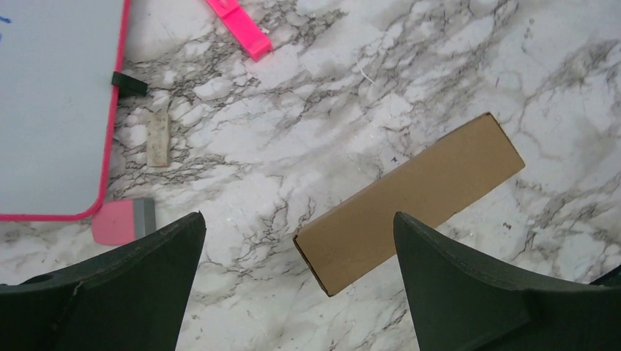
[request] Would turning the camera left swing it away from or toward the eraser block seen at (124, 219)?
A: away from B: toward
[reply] B
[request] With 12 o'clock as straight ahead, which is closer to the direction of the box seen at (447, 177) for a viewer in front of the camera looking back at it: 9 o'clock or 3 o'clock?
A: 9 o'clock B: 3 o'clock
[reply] A
